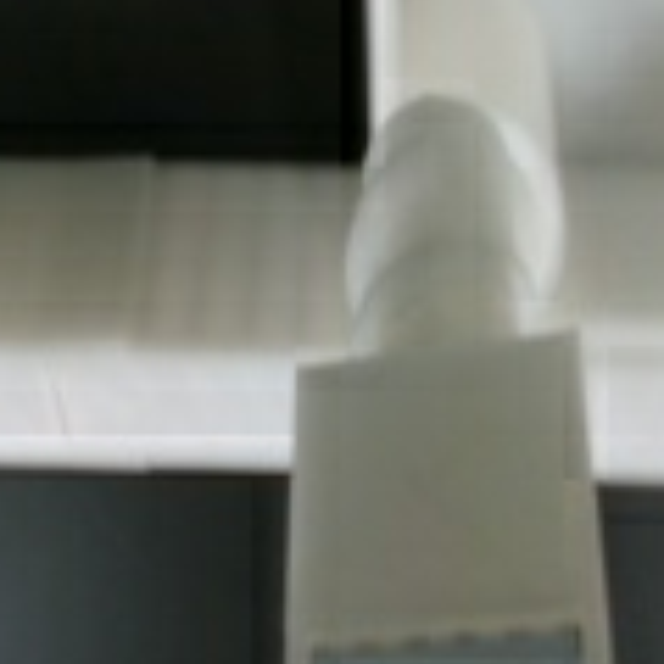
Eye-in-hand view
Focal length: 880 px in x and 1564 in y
[request] From the camera, how far is the surface at (493, 25) in cm? Leave out the unit.
[reply] 15.4
[request] What's the spatial distance between the surface at (493, 25) and the surface at (605, 449) in cm? Leave out the unit.
[reply] 5.5
[request] For the surface at (2, 644) and the surface at (147, 348), whose distance to the camera is larger?
[reply] surface at (2, 644)
[request] Depth to the surface at (605, 449), please. Answer in cm. Leave out the unit.
[reply] 17.4
[request] Which one is more in the foreground, the surface at (315, 159) or the surface at (2, 588)?
[reply] surface at (315, 159)
[request] What's the camera's distance to the surface at (337, 119) in cm? Leave out the unit.
[reply] 18.0
